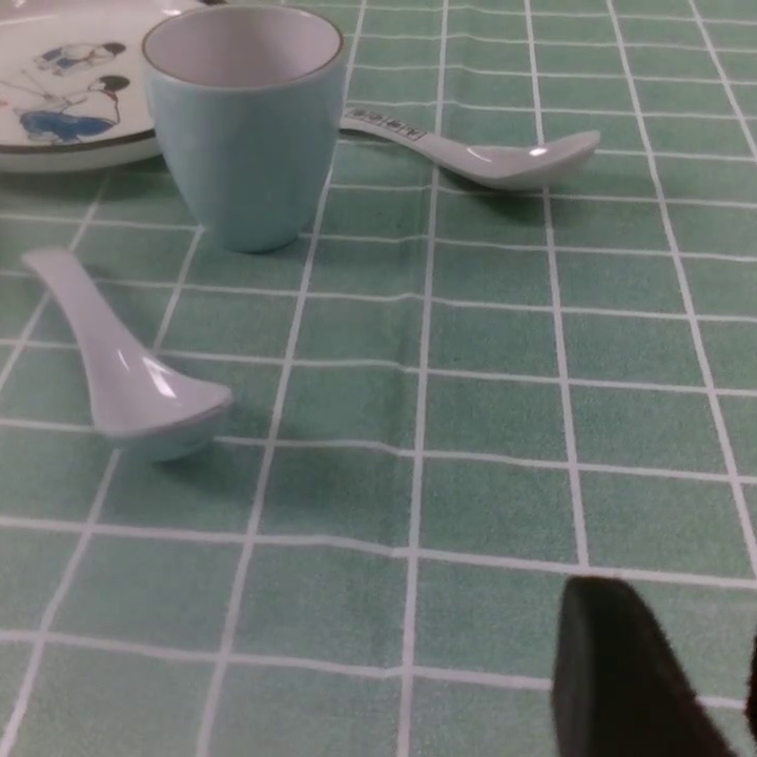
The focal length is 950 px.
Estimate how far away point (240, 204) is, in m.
0.36
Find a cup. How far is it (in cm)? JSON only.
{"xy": [244, 61], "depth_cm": 37.5}
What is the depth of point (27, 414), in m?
0.32
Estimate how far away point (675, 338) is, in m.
0.35
